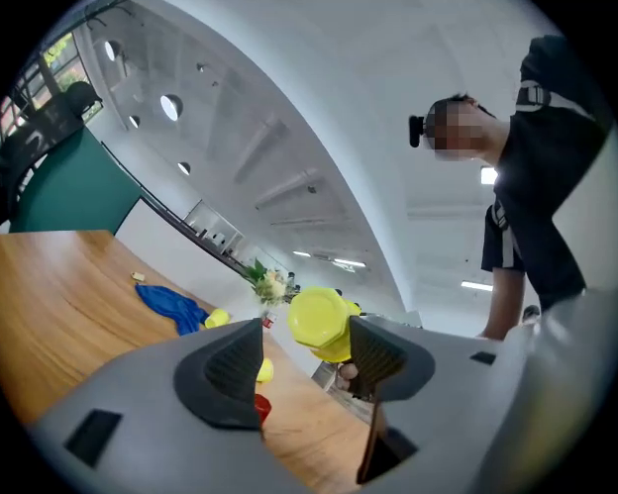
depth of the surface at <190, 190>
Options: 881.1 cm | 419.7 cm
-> 419.7 cm
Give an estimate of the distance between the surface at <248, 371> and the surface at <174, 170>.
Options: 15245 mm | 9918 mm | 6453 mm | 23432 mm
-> 6453 mm
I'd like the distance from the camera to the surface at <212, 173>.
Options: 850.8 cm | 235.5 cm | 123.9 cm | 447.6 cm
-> 447.6 cm
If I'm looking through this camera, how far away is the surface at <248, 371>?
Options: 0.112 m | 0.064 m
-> 0.064 m
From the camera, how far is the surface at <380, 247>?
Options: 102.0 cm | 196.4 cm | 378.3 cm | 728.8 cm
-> 196.4 cm
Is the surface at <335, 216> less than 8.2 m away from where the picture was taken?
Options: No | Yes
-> Yes
